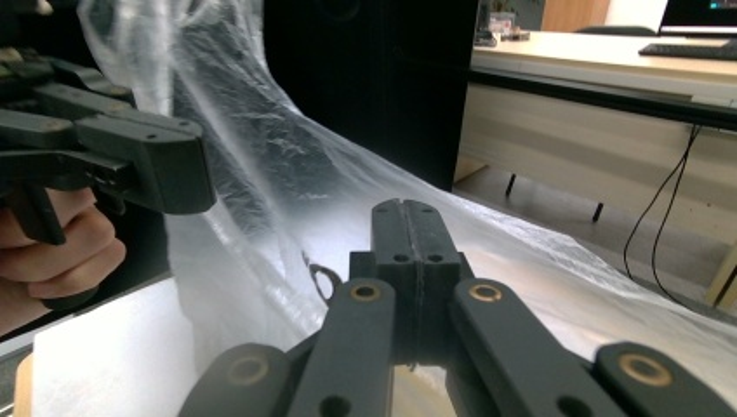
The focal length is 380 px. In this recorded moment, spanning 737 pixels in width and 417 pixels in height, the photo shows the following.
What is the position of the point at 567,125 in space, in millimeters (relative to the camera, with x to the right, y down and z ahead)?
(750, -309, 1413)

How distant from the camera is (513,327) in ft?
0.198

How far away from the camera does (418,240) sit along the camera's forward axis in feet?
0.295

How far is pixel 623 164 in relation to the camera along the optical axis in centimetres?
132.4

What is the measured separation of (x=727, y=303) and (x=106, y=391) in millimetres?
1724

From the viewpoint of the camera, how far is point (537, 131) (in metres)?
1.502

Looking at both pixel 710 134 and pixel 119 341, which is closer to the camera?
pixel 119 341

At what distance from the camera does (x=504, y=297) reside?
0.068 m

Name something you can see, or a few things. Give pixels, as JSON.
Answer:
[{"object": "monitor", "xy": [696, 18]}]

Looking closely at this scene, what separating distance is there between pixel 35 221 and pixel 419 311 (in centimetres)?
14.0

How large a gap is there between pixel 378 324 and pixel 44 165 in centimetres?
11.7

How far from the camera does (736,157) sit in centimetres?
110.5

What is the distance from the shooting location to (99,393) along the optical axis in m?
0.391

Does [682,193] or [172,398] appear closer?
[172,398]

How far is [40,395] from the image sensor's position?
39.3 cm

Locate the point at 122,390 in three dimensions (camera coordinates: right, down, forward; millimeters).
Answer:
(-257, 191, 393)

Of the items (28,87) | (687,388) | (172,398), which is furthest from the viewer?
(172,398)

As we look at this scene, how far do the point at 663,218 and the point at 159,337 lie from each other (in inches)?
60.31
